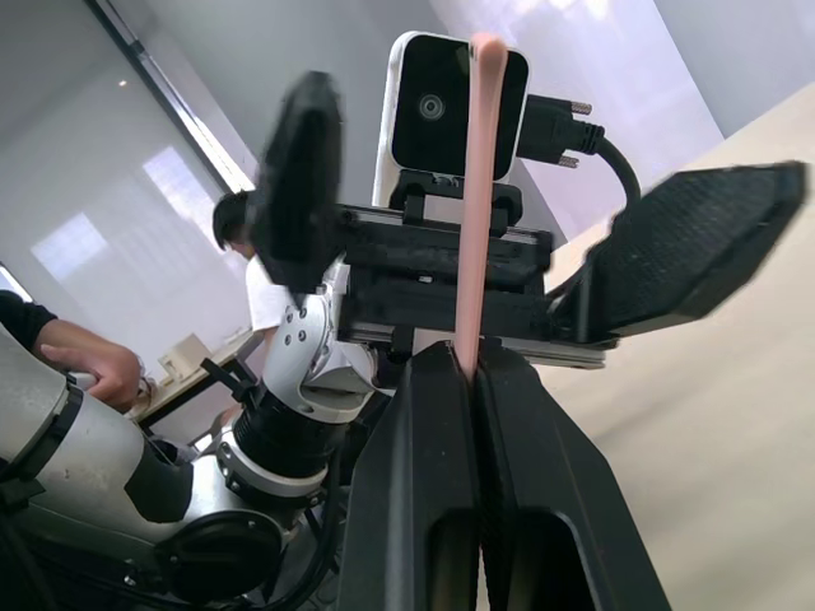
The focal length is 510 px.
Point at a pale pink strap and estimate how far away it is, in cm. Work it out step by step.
Location: (488, 51)
Endpoints: (471, 378), (489, 35)
Size in the image = sqrt((489 - 471)**2 + (378 - 35)**2) = 343 px
True size ~ 5.2 cm
Distance from the camera = focal length * true size / size in the image = 510 * 5.2 / 343 = 7.7 cm
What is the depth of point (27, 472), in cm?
21.4
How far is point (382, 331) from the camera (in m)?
0.13
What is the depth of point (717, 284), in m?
0.09
